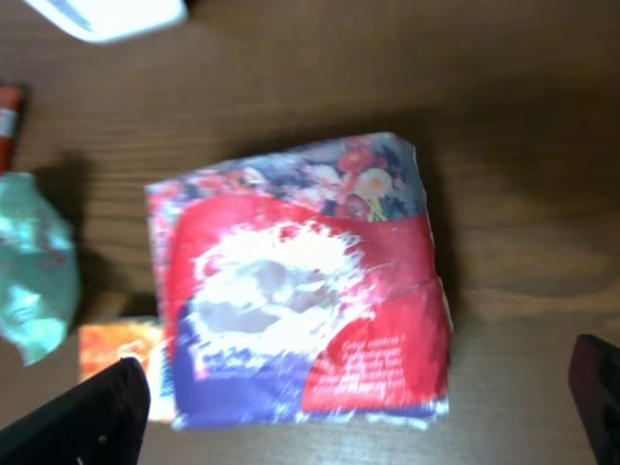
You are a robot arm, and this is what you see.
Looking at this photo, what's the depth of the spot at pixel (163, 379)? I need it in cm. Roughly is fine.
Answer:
23 centimeters
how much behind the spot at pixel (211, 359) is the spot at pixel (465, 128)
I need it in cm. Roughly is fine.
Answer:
3 centimeters
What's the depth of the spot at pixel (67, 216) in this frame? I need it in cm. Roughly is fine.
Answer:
30 centimeters
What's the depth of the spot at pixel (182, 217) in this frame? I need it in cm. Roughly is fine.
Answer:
20 centimeters
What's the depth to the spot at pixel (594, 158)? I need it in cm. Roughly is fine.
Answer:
19 centimeters
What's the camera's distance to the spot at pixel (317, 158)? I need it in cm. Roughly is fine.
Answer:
18 centimeters
